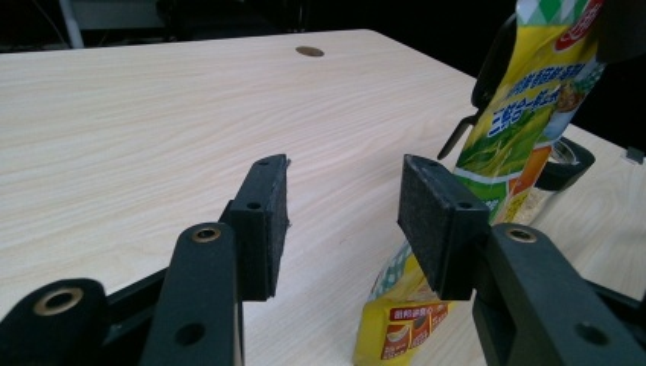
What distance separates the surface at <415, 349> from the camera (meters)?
0.175 m

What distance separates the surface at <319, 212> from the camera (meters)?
0.275 m

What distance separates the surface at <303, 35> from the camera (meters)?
0.624 m

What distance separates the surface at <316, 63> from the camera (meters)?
0.528 m

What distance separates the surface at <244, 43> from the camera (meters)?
0.541 m

